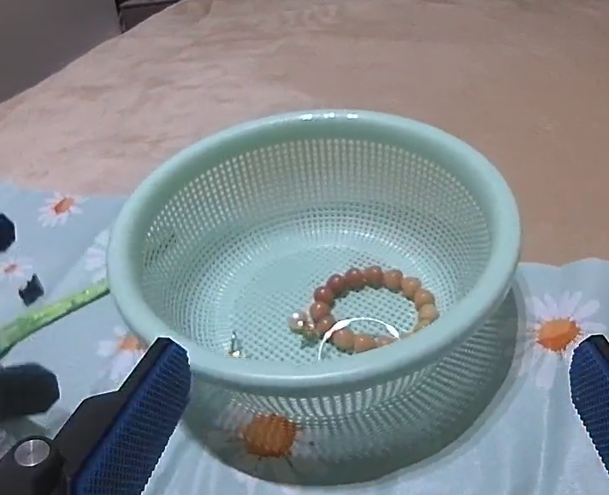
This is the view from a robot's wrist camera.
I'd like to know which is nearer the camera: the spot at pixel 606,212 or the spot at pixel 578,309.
The spot at pixel 578,309.

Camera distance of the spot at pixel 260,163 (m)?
Roughly 0.347 m.

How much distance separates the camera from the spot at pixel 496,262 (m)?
Roughly 0.220 m.

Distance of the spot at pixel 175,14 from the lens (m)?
Roughly 1.115 m.

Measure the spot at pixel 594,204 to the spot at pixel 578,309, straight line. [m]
Roughly 0.128 m.

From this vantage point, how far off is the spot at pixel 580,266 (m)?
Roughly 0.280 m.

